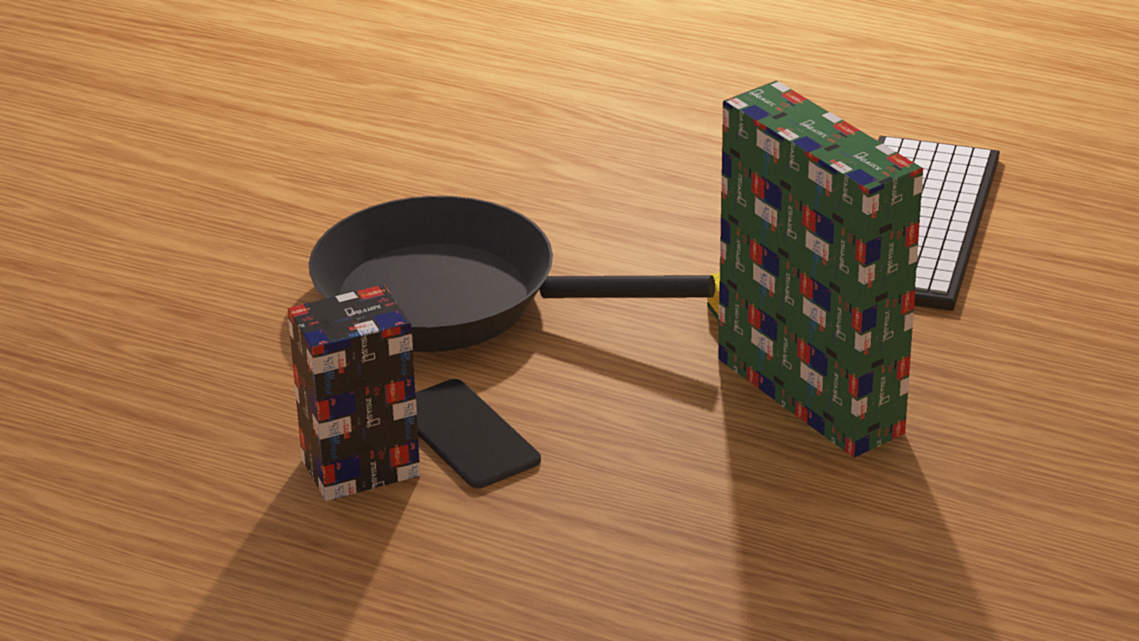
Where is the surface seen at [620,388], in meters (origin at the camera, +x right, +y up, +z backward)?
(0.048, -0.064, -2.414)

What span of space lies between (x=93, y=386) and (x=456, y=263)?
0.391m

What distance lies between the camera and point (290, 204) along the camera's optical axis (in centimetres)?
269.9

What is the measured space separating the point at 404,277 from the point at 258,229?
0.187 m

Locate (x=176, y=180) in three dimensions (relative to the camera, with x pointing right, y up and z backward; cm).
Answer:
(-41.9, 14.9, -274.4)

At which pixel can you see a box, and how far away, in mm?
(818, 265), 2259 mm

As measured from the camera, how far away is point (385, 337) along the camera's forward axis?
2210mm

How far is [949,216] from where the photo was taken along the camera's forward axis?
8.610 ft

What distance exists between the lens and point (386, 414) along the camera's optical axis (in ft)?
7.395

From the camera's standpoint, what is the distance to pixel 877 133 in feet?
9.190

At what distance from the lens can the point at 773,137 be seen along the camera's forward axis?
7.374 feet

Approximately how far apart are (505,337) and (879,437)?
38.9cm

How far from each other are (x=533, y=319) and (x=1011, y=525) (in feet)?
1.755

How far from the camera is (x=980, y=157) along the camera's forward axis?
8.936 feet

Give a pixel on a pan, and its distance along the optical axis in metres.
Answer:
(464, 268), 2.584 metres

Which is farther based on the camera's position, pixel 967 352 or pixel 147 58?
pixel 147 58

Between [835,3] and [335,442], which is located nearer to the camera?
[335,442]

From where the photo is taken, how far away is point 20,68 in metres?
2.959
